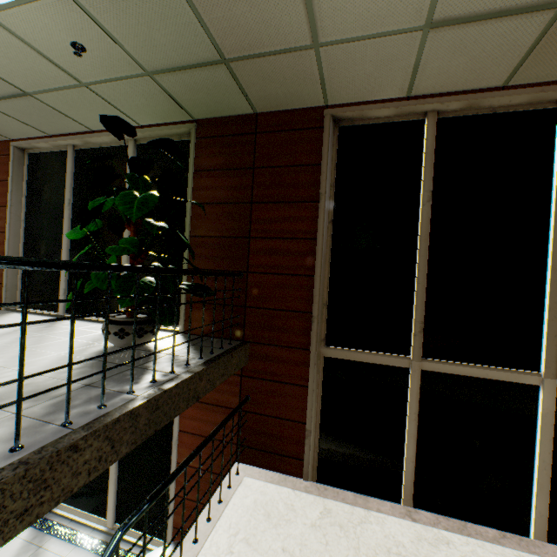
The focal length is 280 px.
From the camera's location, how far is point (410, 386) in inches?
139

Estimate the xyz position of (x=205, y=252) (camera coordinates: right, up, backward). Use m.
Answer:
(-1.10, 0.39, -4.21)

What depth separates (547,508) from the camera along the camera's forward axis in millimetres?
3137

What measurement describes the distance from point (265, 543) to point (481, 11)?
17.4ft

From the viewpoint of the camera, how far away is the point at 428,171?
351 centimetres

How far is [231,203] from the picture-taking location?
411 centimetres

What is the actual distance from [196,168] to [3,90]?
270 centimetres

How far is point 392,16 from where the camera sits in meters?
2.42

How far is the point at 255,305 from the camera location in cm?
399

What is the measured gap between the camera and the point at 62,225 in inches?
207

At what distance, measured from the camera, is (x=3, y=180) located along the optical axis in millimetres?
5441

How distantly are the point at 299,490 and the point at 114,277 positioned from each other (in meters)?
3.43

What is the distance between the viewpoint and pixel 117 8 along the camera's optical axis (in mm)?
2508

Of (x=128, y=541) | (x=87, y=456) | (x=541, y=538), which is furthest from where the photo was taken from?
(x=128, y=541)

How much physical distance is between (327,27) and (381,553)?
512 cm

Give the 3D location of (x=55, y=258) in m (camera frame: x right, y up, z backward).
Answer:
(-4.23, 0.39, -5.28)

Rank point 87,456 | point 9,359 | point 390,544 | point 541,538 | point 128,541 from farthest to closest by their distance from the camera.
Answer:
point 128,541 > point 541,538 > point 390,544 > point 9,359 > point 87,456

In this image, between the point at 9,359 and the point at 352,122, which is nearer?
the point at 9,359

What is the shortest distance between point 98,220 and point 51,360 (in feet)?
5.14

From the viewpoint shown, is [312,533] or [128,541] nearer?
[312,533]

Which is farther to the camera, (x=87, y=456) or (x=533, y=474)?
(x=533, y=474)

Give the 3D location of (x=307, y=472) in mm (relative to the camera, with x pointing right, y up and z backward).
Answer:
(391, -2598, -3736)

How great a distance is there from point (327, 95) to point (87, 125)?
3977 millimetres
